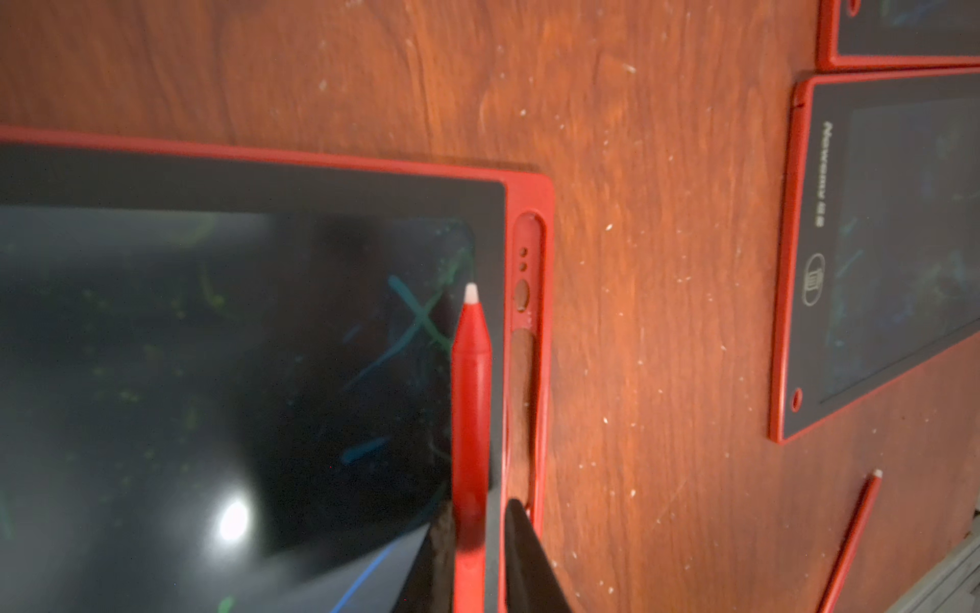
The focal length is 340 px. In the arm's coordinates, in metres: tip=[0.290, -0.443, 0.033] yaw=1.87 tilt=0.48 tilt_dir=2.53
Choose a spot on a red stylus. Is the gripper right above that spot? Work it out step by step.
Red stylus: at (471, 346)
Going straight down, the gripper lands at: (483, 510)
Offset right in the image ~ -0.006 m
Offset up in the image ~ 0.047 m
Image right, in the arm's axes = (cos(yaw), sin(yaw)) = (cos(1.87), sin(1.87)) = (-0.295, 0.956)
Image up, in the arm's axes = (-sin(yaw), cos(yaw)) = (-0.956, -0.295)
Move = offset right * image right + offset up * image up = -0.006 * (-0.295, 0.956) + 0.047 * (-0.956, -0.295) = (-0.043, -0.020) m
Target = tip + move = (0.290, -0.443) + (-0.043, -0.020) = (0.247, -0.463) m
Distance to move = sqrt((-0.043)**2 + (-0.020)**2) = 0.047 m
Lined up (within 0.02 m)? 0.047 >= 0.02, so no
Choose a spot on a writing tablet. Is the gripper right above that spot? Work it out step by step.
Writing tablet: at (879, 256)
Going straight down, the gripper lands at: (483, 510)
Offset right in the image ~ 0.203 m
Offset up in the image ~ 0.062 m
Image right, in the arm's axes = (cos(yaw), sin(yaw)) = (cos(1.87), sin(1.87)) = (-0.295, 0.956)
Image up, in the arm's axes = (-sin(yaw), cos(yaw)) = (-0.956, -0.295)
Move = offset right * image right + offset up * image up = 0.203 * (-0.295, 0.956) + 0.062 * (-0.956, -0.295) = (-0.119, 0.176) m
Target = tip + move = (0.290, -0.443) + (-0.119, 0.176) = (0.171, -0.267) m
Distance to move = sqrt((-0.119)**2 + 0.176**2) = 0.212 m
Lined up (within 0.02 m)? 0.212 >= 0.02, so no
